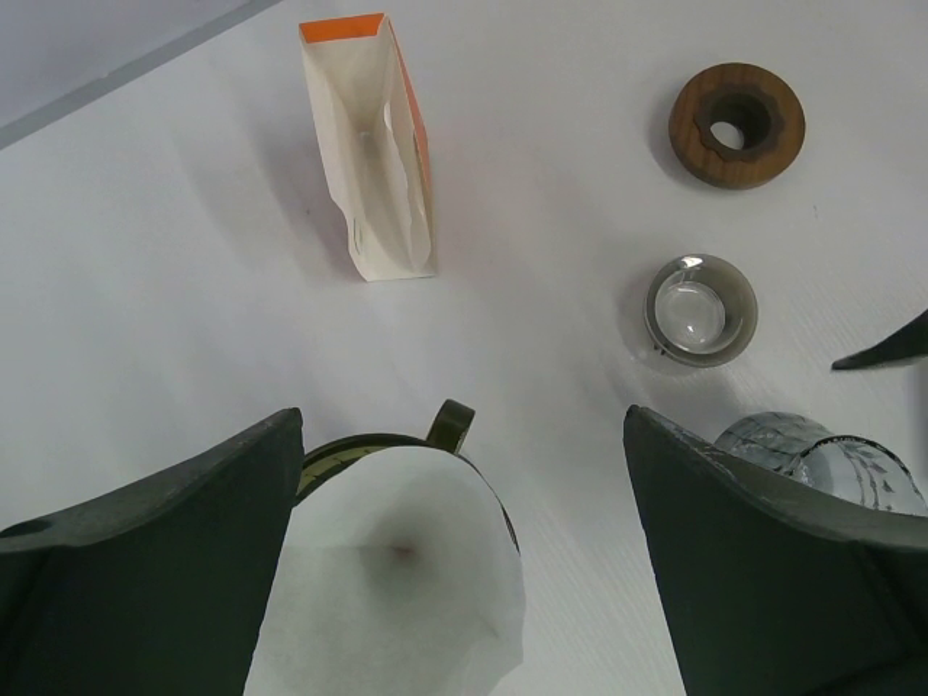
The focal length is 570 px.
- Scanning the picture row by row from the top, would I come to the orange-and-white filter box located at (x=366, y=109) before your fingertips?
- Yes.
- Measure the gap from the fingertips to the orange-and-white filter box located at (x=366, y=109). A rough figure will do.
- 33 centimeters.
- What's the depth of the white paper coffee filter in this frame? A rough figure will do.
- 22 centimeters.
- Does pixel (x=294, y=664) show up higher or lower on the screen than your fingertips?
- Lower.
